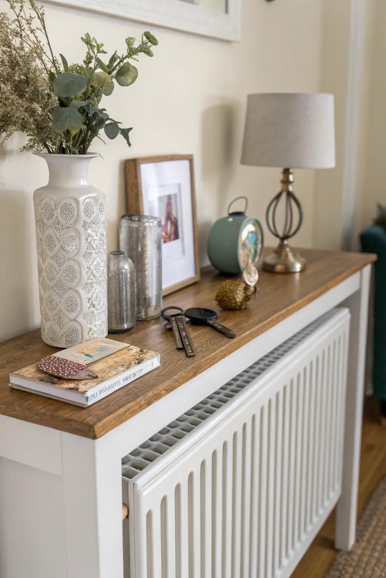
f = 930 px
the table lamp seen at (288, 151)_width (m):
0.21
the green ceramic jar seen at (235, 241)_width (m):
0.13
the gold pinecone ornament seen at (238, 289)_width (m):
0.06
